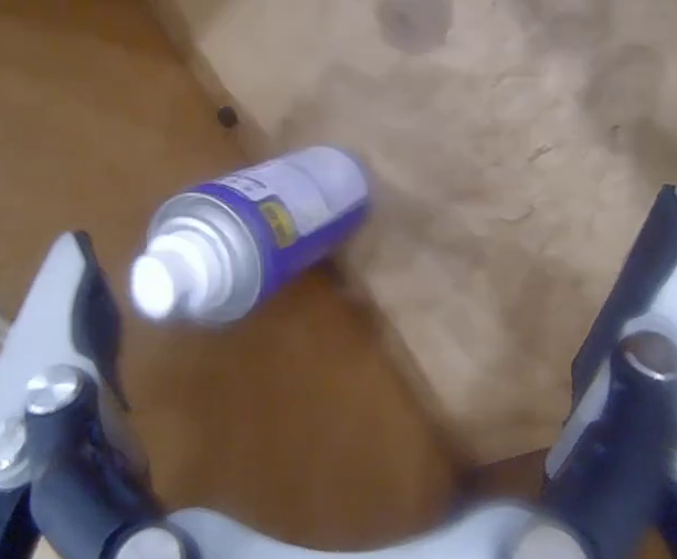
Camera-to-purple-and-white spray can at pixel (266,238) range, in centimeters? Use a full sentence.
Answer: The z-distance from the camera to the purple-and-white spray can at pixel (266,238) is 16.9 cm.
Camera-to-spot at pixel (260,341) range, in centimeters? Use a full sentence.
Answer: The z-distance from the camera to the spot at pixel (260,341) is 20.9 cm.
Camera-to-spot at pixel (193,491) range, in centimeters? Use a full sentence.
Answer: The z-distance from the camera to the spot at pixel (193,491) is 16.6 cm.
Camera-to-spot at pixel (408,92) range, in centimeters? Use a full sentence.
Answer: The z-distance from the camera to the spot at pixel (408,92) is 21.3 cm.
